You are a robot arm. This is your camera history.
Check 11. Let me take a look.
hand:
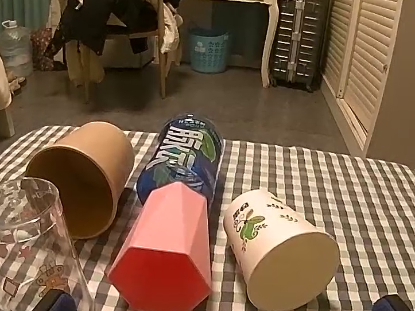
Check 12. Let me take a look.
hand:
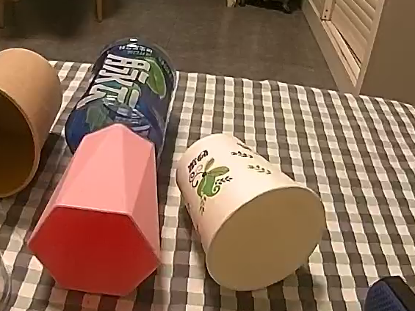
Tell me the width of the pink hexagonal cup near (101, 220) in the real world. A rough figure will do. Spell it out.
six centimetres
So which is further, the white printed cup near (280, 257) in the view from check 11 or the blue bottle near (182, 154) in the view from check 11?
the blue bottle
